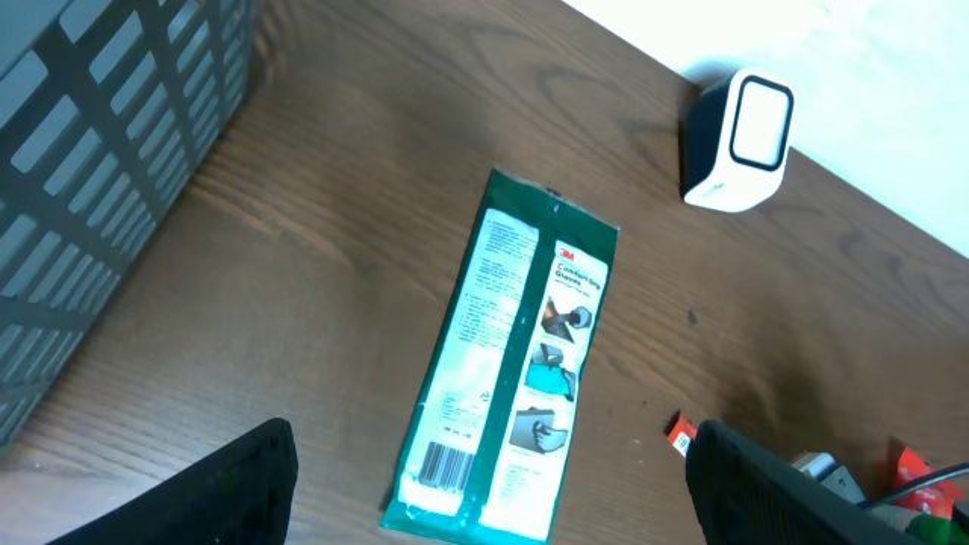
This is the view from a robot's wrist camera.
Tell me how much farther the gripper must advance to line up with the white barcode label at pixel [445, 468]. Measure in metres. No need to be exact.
0.19 metres
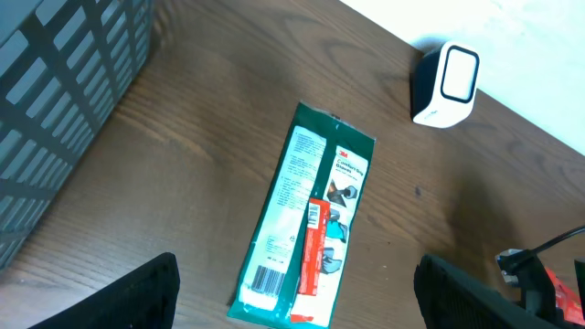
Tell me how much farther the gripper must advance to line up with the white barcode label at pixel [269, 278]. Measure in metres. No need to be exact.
0.20 metres
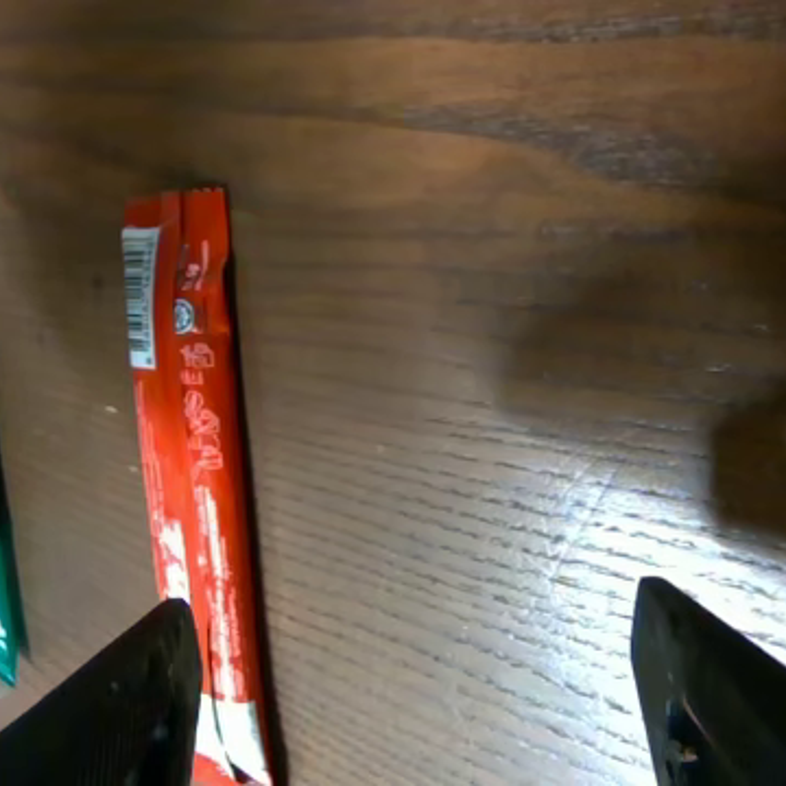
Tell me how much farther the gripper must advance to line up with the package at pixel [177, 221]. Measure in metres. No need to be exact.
0.09 metres
